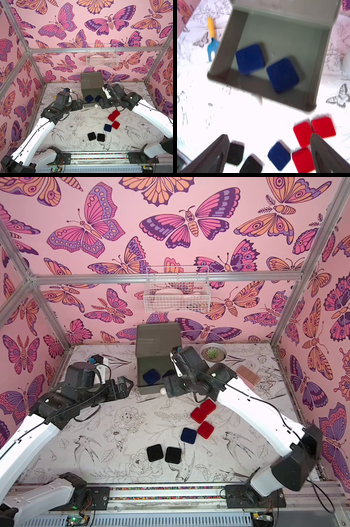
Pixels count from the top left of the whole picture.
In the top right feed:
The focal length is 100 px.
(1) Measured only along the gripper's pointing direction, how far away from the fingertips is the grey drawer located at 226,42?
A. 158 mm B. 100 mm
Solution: A
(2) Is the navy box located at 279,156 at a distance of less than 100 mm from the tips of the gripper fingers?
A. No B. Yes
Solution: A
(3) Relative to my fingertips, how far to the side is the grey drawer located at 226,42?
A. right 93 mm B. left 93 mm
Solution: B
